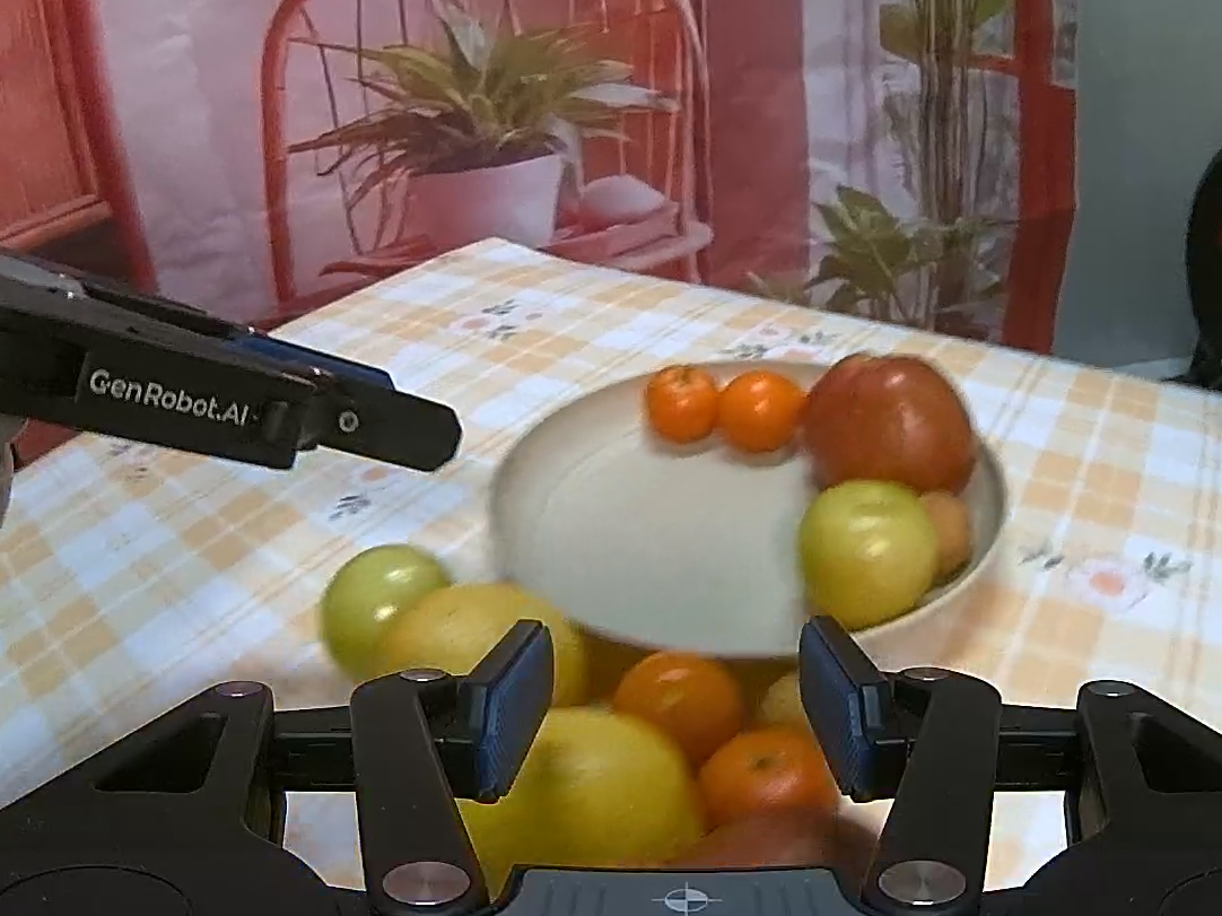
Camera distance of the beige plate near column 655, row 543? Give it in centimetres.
32.0 centimetres
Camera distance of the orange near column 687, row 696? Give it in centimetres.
20.9 centimetres
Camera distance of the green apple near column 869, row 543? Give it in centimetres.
25.1 centimetres
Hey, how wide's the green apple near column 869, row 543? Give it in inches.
1.7 inches
